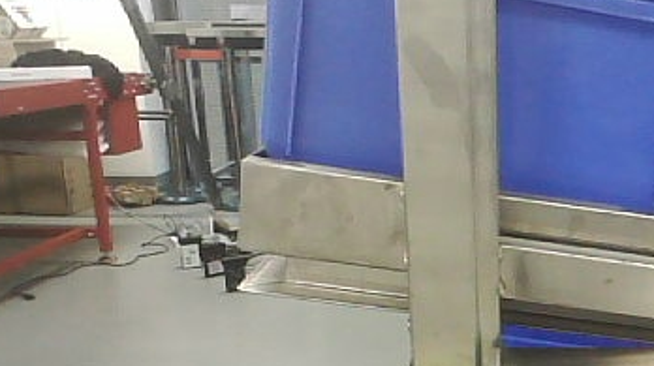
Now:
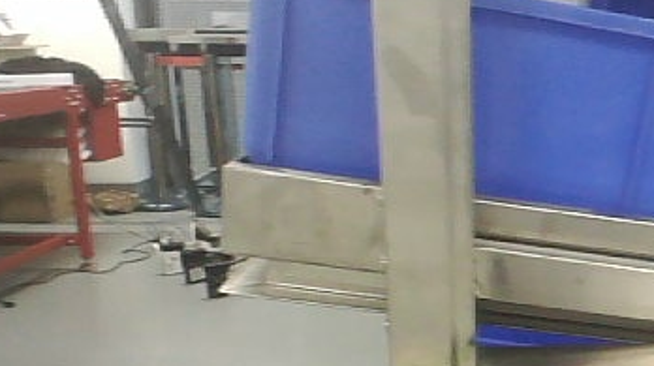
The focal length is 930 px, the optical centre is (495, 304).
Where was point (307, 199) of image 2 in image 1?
[326, 195]
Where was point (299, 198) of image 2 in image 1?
[319, 193]
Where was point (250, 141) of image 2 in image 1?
[269, 135]
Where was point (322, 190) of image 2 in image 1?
[342, 186]
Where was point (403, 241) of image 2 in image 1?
[425, 239]
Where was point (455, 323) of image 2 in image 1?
[479, 324]
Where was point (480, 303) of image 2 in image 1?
[505, 302]
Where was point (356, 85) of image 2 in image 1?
[377, 77]
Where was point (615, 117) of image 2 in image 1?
[645, 110]
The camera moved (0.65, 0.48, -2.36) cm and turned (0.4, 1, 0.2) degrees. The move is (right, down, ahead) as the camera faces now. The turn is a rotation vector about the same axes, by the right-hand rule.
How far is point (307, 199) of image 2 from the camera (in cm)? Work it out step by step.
Match in image 1: (326, 195)
Lens distortion: small
Corrected for the turn = (326, 195) rotated by (-0.4, -1, -0.2) degrees = (309, 202)
Disparity in y = 202 - 199 = 3 px, too small to triangulate
Depth by eye ≈ 70.8 cm
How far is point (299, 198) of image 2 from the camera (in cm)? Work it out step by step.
Match in image 1: (319, 193)
Lens distortion: small
Corrected for the turn = (319, 193) rotated by (-0.4, -1, -0.2) degrees = (302, 200)
Disparity in x = 302 - 299 = 3 px, too small to triangulate
Depth by eye ≈ 70.8 cm
